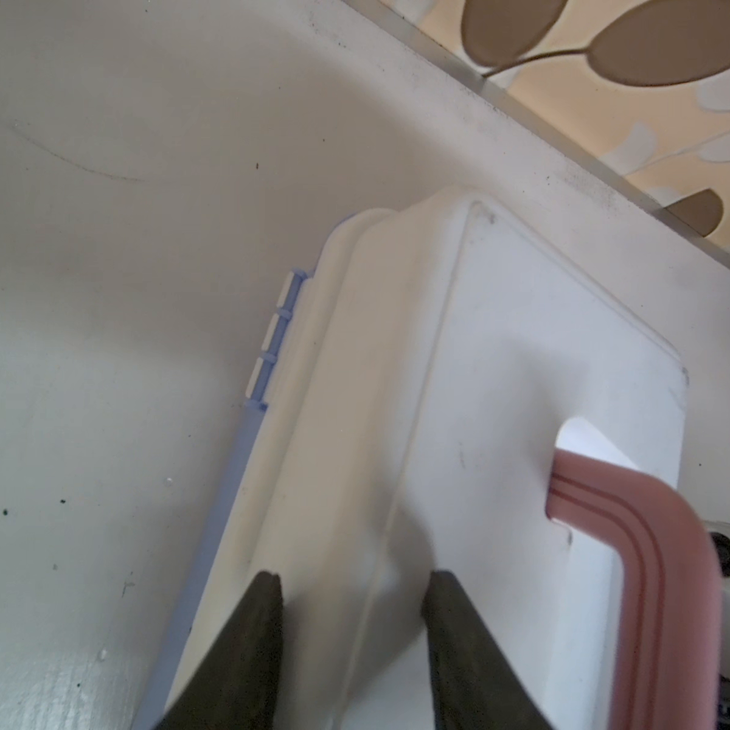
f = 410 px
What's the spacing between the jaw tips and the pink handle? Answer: 6.4 cm
